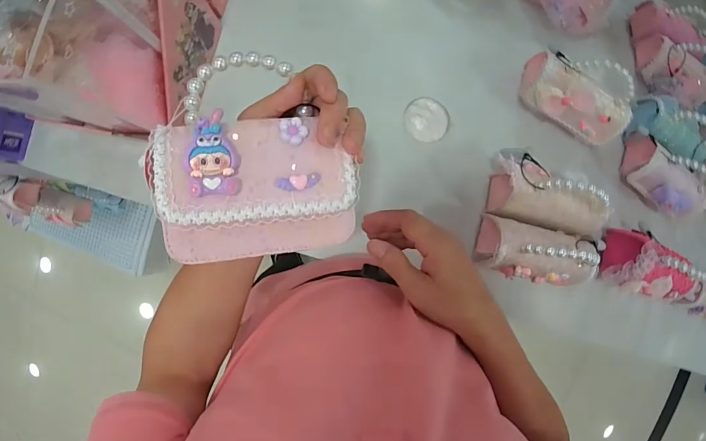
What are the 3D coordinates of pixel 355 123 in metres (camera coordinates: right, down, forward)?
(0.003, -0.073, 0.292)

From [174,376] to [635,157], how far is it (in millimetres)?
710

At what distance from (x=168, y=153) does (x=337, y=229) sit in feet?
0.450

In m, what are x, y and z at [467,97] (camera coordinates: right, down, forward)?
(0.168, -0.174, 0.536)

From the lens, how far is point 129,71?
0.346 metres

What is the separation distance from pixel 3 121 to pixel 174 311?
1.501ft

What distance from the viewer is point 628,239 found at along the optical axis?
0.450 meters

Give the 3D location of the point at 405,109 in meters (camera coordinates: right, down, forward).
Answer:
(0.076, -0.151, 0.531)

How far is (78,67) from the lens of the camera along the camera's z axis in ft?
0.896

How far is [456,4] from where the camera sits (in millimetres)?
535

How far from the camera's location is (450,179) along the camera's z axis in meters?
0.534

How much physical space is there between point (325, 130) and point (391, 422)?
0.203m

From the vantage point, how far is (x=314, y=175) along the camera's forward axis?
0.925 feet

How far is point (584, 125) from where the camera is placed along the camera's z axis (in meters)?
0.481

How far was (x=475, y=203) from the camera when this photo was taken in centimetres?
53.2

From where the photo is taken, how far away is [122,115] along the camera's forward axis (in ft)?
1.185
